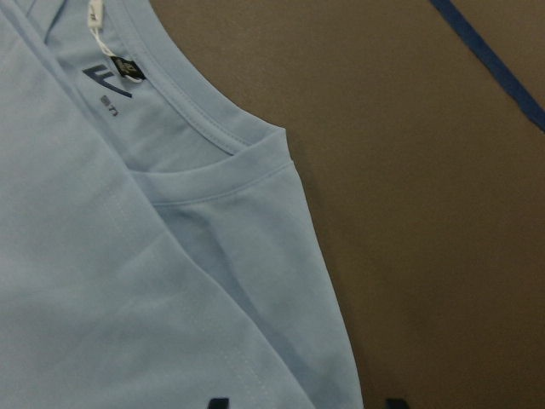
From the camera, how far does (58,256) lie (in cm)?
19.6

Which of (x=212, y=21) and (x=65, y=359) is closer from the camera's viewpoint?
(x=65, y=359)

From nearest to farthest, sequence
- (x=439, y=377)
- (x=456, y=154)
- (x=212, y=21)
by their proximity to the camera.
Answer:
(x=439, y=377) < (x=456, y=154) < (x=212, y=21)

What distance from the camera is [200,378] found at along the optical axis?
17.8 centimetres

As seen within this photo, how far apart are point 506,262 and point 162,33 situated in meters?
0.22

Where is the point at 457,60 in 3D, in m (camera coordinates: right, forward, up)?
(0.101, 0.215, 0.078)

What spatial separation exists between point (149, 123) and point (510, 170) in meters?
0.19

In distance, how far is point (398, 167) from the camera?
0.20m

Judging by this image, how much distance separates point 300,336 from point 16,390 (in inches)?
5.23

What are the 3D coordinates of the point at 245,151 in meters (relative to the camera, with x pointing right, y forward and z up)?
(-0.014, 0.203, 0.027)

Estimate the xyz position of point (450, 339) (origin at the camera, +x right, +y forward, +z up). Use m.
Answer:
(0.080, 0.178, -0.062)

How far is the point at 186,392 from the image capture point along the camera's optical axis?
17.7cm

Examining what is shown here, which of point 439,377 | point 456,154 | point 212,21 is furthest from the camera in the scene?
point 212,21

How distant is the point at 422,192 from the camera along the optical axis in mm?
197

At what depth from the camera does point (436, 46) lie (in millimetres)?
218

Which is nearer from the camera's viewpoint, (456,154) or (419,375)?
(419,375)

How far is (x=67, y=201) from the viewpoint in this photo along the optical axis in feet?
0.67

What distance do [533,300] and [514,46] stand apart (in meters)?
0.14

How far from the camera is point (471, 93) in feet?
0.69

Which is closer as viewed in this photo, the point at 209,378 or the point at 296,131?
the point at 209,378

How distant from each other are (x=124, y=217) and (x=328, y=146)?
0.363 feet

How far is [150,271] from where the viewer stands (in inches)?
7.52

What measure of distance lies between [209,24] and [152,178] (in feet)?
0.32
